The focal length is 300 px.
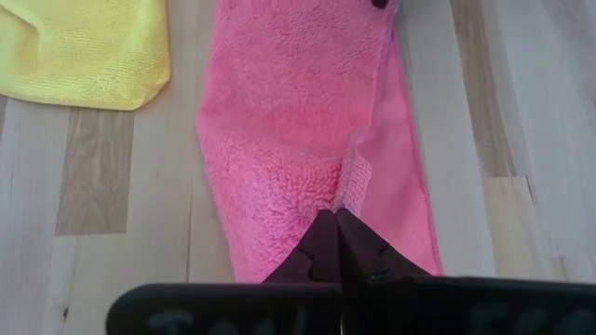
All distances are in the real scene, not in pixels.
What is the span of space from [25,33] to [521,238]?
39.6 cm

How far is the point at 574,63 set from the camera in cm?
26.3

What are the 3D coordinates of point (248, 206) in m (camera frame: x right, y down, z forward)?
(-0.031, 0.022, 0.183)

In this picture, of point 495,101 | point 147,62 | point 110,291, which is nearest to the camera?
point 110,291

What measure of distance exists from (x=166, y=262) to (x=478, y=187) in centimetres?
23.4

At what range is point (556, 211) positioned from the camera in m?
0.232

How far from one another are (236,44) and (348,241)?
7.38 inches

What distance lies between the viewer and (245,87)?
0.212 m

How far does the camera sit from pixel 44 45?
0.718 ft

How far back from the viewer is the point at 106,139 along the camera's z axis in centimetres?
21.8

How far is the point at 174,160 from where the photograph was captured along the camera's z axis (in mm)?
218

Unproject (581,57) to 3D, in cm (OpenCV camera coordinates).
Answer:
(24.9, -10.0, 26.5)

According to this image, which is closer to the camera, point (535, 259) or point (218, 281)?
point (218, 281)

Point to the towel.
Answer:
(352, 179)

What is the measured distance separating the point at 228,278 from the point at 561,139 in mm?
284

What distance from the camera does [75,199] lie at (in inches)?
8.16

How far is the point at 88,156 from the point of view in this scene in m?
0.214

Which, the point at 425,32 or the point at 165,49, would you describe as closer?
the point at 165,49
